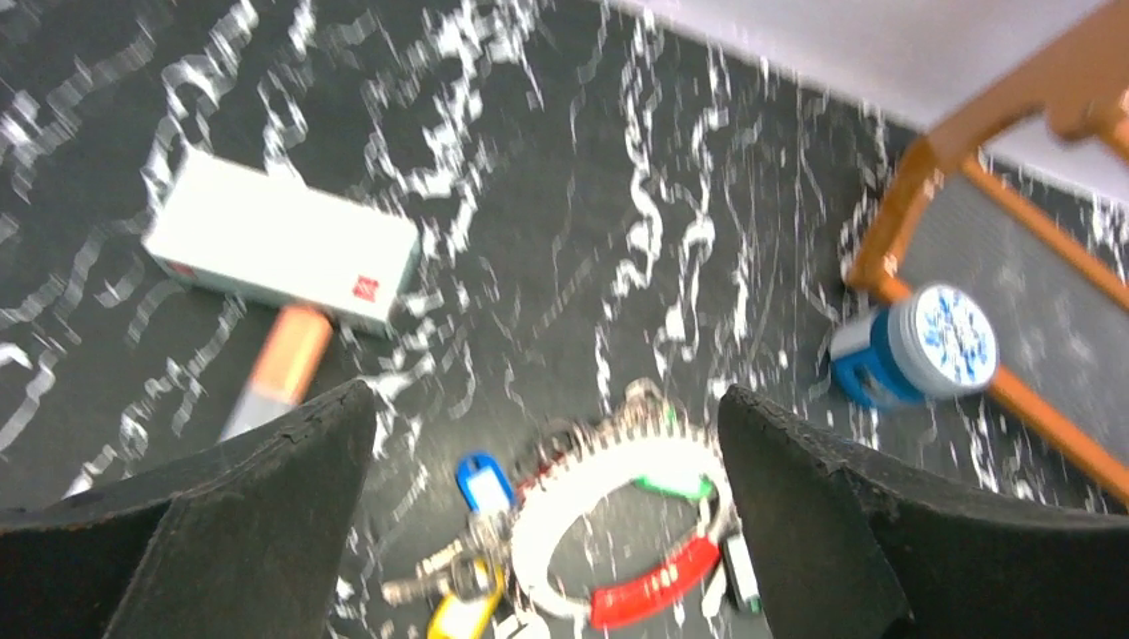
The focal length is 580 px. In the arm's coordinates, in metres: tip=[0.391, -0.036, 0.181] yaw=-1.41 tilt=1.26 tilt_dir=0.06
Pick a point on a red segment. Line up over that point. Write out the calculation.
Red segment: pixel (366, 285)
Spot straight below the gripper: (453, 469)
Offset right in the picture: about -0.051 m
Offset up in the picture: about 0.082 m
Picture right, in the arm's axes = (cos(yaw), sin(yaw)) = (cos(-1.41), sin(-1.41)) = (0.160, -0.987)
Picture up, in the arm's axes = (-sin(yaw), cos(yaw)) = (0.987, 0.160)
Move = offset right * picture right + offset up * picture up = -0.051 * (0.160, -0.987) + 0.082 * (0.987, 0.160) = (0.073, 0.063) m
Goal = tip + move = (0.391, -0.036) + (0.073, 0.063) = (0.464, 0.027) m
Distance to move = sqrt(0.073^2 + 0.063^2) = 0.096 m
Lined up before the move (within 0.02 m)? 0.096 >= 0.02, so no
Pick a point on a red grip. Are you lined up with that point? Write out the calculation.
Red grip: pixel (633, 599)
Spot straight below the gripper: (453, 469)
Offset right in the picture: about 0.097 m
Offset up in the picture: about -0.063 m
Picture right, in the arm's axes = (cos(yaw), sin(yaw)) = (cos(-1.41), sin(-1.41)) = (0.160, -0.987)
Picture up, in the arm's axes = (-sin(yaw), cos(yaw)) = (0.987, 0.160)
Move = offset right * picture right + offset up * picture up = 0.097 * (0.160, -0.987) + (-0.063) * (0.987, 0.160) = (-0.047, -0.106) m
Goal = tip + move = (0.391, -0.036) + (-0.047, -0.106) = (0.344, -0.142) m
Distance to move = sqrt((-0.047)^2 + (-0.106)^2) = 0.116 m
Lined up (within 0.02 m)? 0.116 >= 0.02, so no
